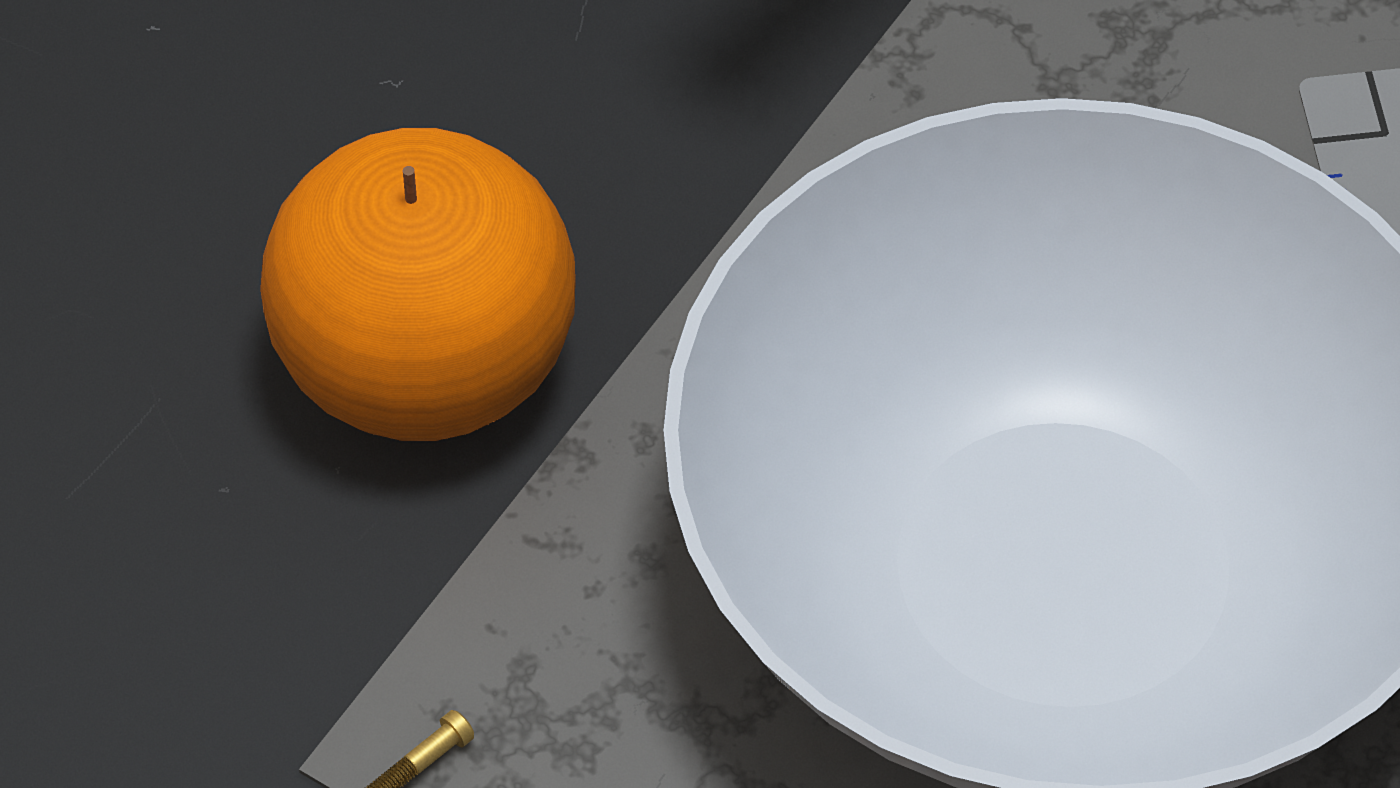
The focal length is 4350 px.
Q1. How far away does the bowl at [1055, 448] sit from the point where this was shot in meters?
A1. The bowl at [1055, 448] lies at roughly 0.960 metres from the camera.

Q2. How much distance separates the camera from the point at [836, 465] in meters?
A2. Along the camera's viewing axis, the point at [836, 465] is 0.949 metres out.

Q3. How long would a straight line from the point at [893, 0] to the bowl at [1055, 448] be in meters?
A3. The distance from the point at [893, 0] to the bowl at [1055, 448] is 0.135 metres.

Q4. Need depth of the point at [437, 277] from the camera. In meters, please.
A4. Seen from the camera, the point at [437, 277] lies at a depth of 0.920 metres.

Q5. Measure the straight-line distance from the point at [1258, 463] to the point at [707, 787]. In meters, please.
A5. The distance of the point at [1258, 463] from the point at [707, 787] is about 0.143 metres.

